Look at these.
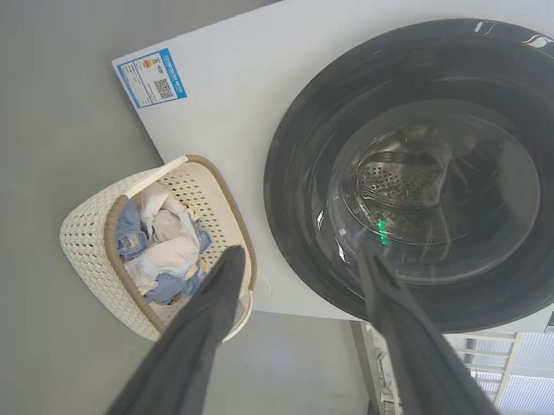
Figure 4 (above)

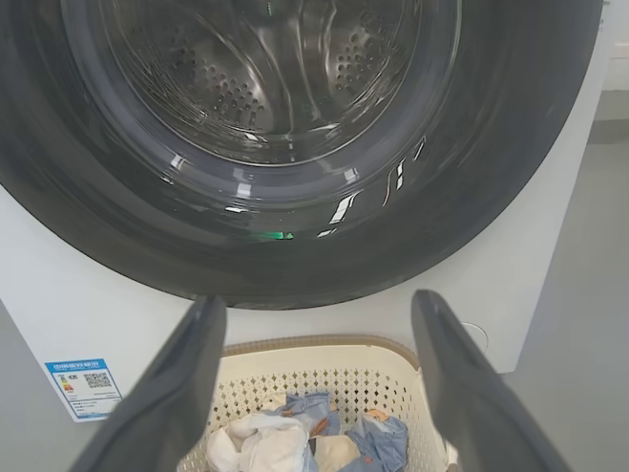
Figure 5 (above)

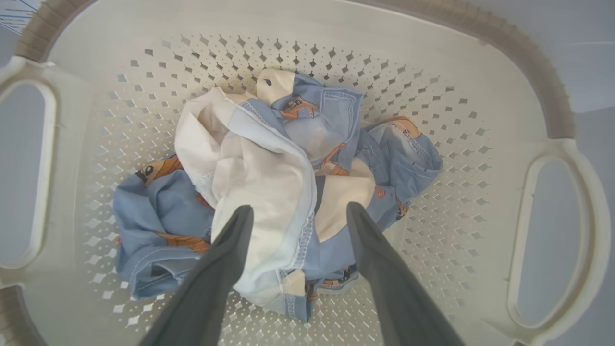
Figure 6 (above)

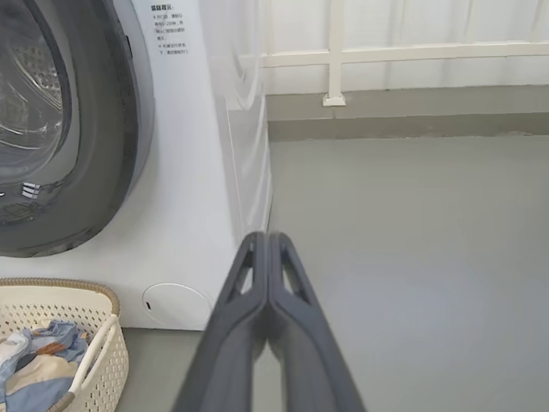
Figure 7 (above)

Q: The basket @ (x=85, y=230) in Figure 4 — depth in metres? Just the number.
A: 0.348
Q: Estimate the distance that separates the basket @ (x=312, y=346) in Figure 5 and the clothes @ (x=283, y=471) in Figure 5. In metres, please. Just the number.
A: 0.133
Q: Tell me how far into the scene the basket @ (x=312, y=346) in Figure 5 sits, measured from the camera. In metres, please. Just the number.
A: 0.523
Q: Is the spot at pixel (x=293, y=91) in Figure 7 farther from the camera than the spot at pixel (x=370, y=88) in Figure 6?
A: yes
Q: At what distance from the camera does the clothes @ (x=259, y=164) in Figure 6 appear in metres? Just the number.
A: 0.144
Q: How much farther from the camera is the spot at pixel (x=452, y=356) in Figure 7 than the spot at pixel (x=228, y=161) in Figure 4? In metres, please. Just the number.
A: 0.104
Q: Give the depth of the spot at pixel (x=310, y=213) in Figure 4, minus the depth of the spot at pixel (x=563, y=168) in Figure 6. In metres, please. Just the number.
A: 0.314
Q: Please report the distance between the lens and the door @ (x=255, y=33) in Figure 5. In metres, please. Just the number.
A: 0.394
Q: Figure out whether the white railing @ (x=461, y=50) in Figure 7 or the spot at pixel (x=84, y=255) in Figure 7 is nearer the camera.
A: spot at pixel (x=84, y=255) in Figure 7
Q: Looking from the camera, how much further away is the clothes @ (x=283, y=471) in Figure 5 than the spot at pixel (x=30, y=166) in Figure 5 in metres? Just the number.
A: 0.064
